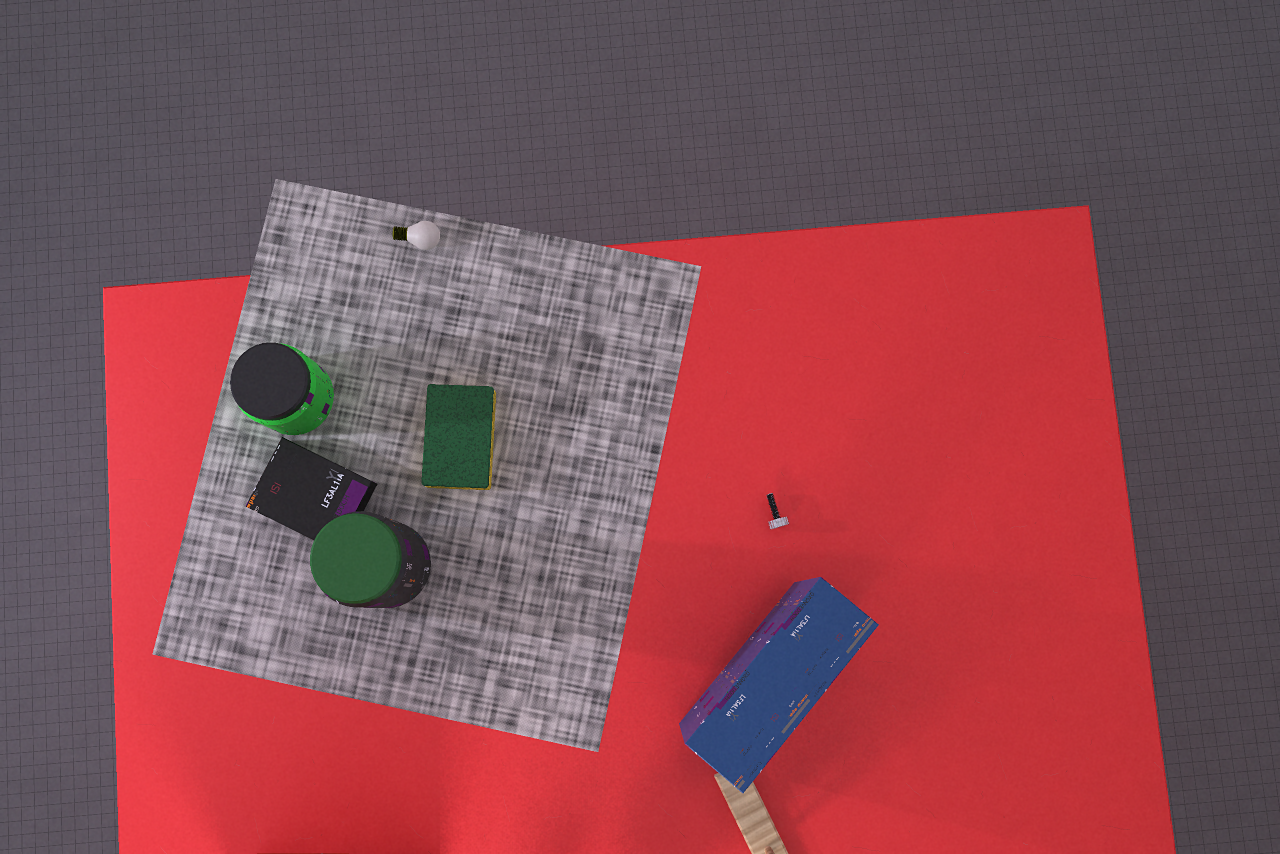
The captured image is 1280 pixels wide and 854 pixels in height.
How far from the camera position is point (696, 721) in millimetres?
1101

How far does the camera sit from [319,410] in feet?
4.09

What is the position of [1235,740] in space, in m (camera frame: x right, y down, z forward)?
(0.899, 0.473, 2.019)

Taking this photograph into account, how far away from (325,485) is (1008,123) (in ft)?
4.53

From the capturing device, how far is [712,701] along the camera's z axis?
43.53 inches

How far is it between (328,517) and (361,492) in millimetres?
38

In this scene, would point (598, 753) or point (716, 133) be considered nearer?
point (598, 753)

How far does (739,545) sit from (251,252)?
3.899 feet

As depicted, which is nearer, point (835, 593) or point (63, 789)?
point (835, 593)

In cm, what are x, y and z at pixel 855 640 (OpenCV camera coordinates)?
(17.1, 16.9, 105.8)

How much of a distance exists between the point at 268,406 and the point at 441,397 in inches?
6.30

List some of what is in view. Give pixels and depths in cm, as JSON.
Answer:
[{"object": "bulb", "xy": [419, 234], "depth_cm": 128.3}, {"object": "jar", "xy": [369, 561], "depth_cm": 111.6}]

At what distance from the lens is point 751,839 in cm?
121.9

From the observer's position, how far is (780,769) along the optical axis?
4.065 feet

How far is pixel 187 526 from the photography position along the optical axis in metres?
1.27

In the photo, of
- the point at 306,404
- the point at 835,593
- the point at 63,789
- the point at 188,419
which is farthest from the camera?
the point at 63,789

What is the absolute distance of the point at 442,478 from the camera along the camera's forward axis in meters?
1.25

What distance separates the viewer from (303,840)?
1233mm
